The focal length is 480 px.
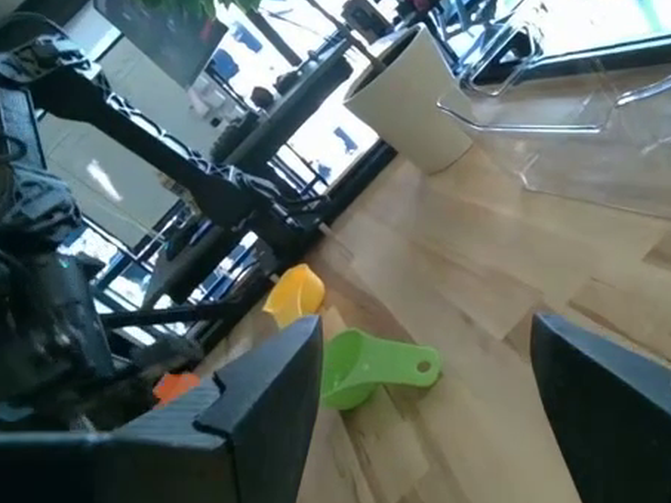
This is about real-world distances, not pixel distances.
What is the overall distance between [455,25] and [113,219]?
2.73 m

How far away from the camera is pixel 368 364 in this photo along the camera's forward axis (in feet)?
1.18

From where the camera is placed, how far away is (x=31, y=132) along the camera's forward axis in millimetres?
501

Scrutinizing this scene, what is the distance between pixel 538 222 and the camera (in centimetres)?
37.1

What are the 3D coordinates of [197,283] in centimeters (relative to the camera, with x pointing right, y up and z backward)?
(-30.9, -7.3, -113.2)

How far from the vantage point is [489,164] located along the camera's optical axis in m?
0.50

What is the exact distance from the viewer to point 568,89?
1.575 ft

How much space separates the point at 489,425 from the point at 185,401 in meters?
0.25

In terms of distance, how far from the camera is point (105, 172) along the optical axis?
333.2cm

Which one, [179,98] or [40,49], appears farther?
[179,98]

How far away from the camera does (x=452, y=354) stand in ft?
1.13

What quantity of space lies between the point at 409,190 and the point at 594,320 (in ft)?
1.23

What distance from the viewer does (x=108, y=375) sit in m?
0.39

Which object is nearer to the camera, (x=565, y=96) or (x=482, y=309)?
(x=482, y=309)

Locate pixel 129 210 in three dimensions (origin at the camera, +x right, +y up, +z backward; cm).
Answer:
(-138.6, 27.7, -342.4)

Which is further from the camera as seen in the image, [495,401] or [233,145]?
[233,145]

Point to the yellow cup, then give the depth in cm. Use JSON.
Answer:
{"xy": [292, 292], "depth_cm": 57.9}

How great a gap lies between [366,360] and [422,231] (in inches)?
7.65
